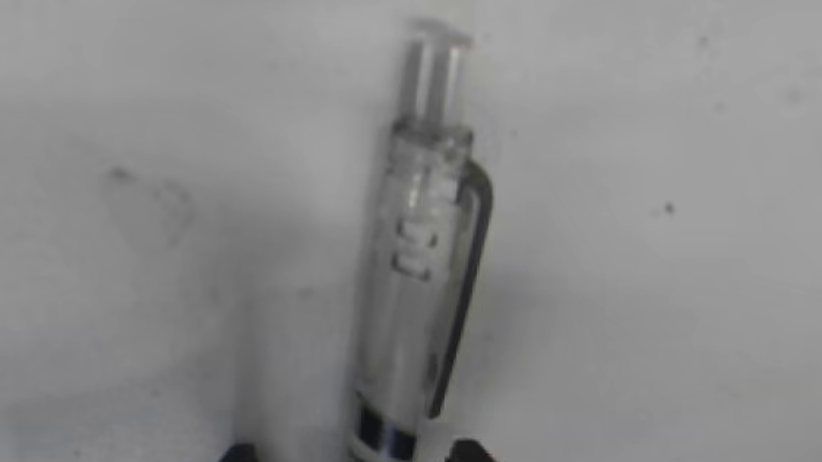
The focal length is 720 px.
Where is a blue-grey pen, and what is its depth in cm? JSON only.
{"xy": [433, 208], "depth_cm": 9.4}
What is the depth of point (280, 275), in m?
0.106
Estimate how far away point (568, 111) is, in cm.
9.9
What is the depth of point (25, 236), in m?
0.098
